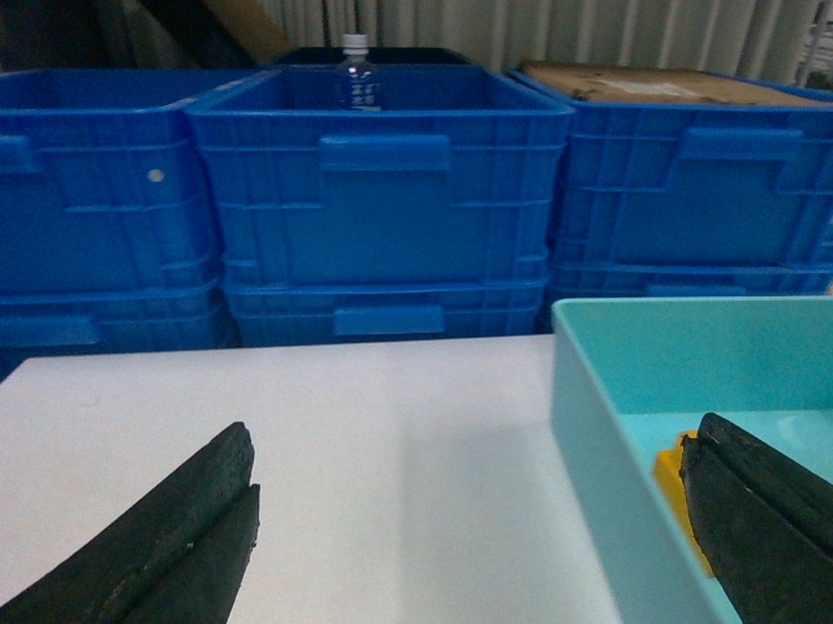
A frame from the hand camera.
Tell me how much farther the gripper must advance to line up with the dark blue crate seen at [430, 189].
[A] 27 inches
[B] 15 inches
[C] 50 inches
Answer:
[B]
